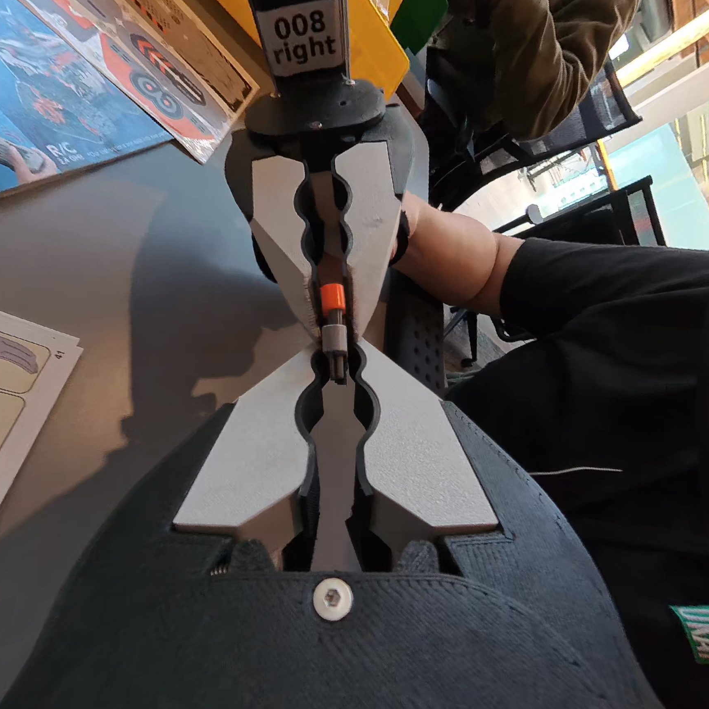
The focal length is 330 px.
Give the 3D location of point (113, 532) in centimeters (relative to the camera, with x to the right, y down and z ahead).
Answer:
(-4.6, 3.4, 6.0)

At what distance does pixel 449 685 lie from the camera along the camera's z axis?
0.040 meters

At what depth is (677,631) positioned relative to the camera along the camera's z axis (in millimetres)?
225

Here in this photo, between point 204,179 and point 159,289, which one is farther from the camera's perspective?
point 204,179

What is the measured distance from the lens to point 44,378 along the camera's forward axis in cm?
15.1

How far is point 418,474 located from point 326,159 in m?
0.166

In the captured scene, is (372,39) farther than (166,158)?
Yes

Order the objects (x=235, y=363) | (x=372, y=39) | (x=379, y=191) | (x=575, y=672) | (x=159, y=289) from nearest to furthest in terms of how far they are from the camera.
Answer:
(x=575, y=672), (x=379, y=191), (x=159, y=289), (x=235, y=363), (x=372, y=39)

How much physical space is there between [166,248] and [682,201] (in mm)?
6198

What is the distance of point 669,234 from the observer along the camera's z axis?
14.105ft

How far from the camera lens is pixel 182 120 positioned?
245mm

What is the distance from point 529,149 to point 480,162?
5.48 inches

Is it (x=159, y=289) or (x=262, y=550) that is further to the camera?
(x=159, y=289)

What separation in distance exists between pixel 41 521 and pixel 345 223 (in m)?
0.184

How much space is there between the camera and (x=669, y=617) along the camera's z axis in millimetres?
231

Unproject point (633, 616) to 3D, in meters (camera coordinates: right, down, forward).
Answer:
(0.202, 0.192, 0.239)

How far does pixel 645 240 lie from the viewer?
1.244 meters

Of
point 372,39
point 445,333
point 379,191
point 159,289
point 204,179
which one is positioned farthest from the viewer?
point 445,333

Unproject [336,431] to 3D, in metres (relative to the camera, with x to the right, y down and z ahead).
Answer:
(-0.017, 0.067, 0.277)

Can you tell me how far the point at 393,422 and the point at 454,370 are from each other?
6.337ft

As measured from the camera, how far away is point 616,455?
286 millimetres

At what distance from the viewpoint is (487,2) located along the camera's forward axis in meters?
0.712

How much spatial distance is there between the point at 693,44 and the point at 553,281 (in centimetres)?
731.1
